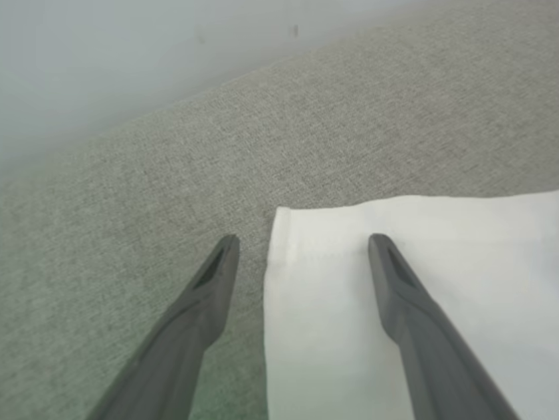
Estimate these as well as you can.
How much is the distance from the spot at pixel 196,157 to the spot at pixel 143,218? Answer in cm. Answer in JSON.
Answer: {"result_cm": 3.4}
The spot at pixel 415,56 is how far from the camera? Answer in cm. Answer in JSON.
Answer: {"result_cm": 17.5}
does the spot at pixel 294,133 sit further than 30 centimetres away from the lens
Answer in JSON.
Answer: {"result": false}
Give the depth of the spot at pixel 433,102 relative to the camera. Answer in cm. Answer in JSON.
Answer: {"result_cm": 15.4}
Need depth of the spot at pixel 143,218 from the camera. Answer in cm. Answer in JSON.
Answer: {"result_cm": 12.6}
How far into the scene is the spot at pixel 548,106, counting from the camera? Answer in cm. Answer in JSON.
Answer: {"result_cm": 14.9}
